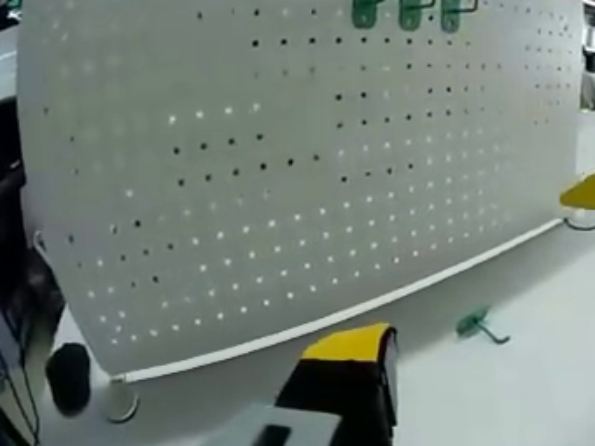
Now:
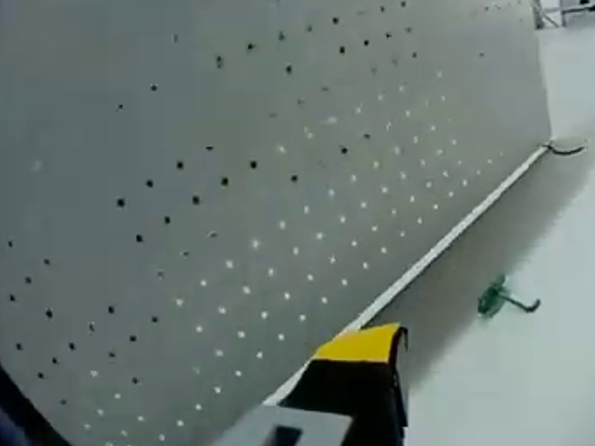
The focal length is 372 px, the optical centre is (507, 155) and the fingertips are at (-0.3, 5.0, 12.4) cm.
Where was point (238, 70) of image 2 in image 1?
[320, 82]
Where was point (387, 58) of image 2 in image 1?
[443, 107]
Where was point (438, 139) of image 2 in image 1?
[467, 186]
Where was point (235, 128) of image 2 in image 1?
[302, 126]
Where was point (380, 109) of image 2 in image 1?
[426, 147]
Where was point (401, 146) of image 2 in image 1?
[435, 182]
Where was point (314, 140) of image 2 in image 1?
[367, 155]
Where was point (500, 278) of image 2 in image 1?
[483, 310]
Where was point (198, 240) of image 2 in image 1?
[231, 201]
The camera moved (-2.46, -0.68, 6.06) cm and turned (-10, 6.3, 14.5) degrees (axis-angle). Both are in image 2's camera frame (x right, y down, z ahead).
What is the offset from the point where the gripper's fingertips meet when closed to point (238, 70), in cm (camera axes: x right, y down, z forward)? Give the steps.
Same point in image 1: (320, 82)
Lens distortion: too large to triangulate
Depth ≈ 19.8 cm
Right of the camera ≈ -18.2 cm
Down from the camera ≈ -5.7 cm
Offset = (right, down, depth) − fingertips = (-18.2, -5.7, 19.8) − (-0.3, 5.0, 12.4) = (-17.9, -10.7, 7.4) cm
Between the fingers? no
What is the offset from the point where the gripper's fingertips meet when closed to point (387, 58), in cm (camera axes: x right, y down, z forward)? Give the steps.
Same point in image 1: (443, 107)
Lens distortion: too large to triangulate
Depth ≈ 31.0 cm
Right of the camera ≈ -10.6 cm
Down from the camera ≈ -8.6 cm
Offset = (right, down, depth) − fingertips = (-10.6, -8.6, 31.0) − (-0.3, 5.0, 12.4) = (-10.3, -13.6, 18.6) cm
Between the fingers? no
